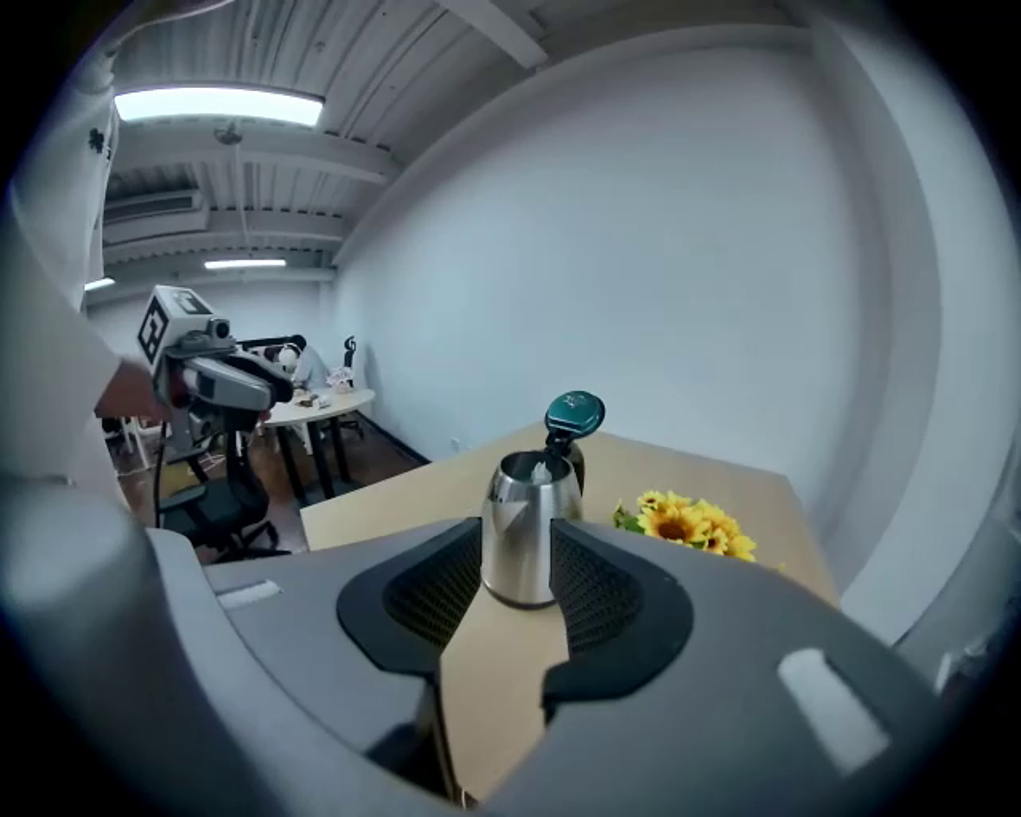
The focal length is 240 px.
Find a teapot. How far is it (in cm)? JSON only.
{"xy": [519, 543], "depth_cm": 26.5}
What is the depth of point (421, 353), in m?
1.880
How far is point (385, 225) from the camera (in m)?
1.995
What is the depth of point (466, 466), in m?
0.686
